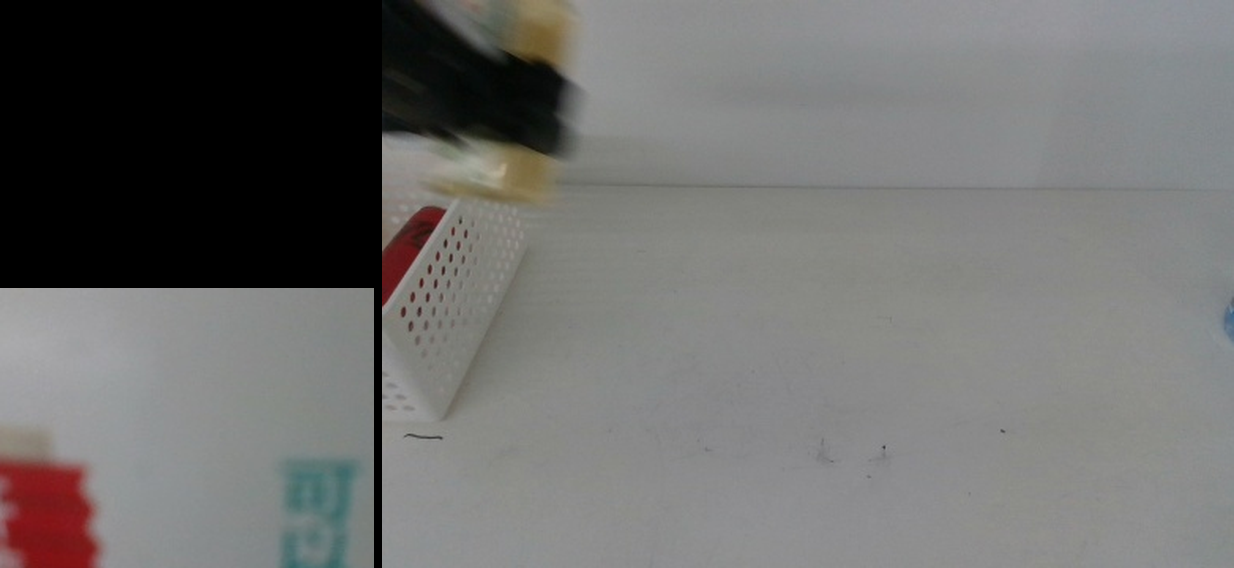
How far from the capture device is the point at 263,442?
7.4 cm

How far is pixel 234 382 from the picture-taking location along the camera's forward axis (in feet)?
0.246

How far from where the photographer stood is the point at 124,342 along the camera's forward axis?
77 millimetres

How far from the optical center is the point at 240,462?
7.3cm

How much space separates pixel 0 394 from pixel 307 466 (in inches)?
1.29

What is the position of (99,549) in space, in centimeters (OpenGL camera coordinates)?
(-0.8, -1.1, -7.4)

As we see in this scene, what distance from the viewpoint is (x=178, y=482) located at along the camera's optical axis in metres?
0.074

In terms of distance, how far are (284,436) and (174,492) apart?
12mm

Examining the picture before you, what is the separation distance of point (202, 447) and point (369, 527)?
0.68 inches

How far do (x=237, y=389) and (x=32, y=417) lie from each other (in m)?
0.021

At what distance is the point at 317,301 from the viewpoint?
0.074 metres

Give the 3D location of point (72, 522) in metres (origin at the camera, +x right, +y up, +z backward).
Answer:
(-0.011, -0.009, -0.076)

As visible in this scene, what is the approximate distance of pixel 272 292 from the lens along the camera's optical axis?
0.074 meters

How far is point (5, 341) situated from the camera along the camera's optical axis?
0.083 meters

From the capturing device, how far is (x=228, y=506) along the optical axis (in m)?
0.072

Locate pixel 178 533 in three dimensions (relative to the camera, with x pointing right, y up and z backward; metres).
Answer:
(-0.001, -0.010, -0.073)
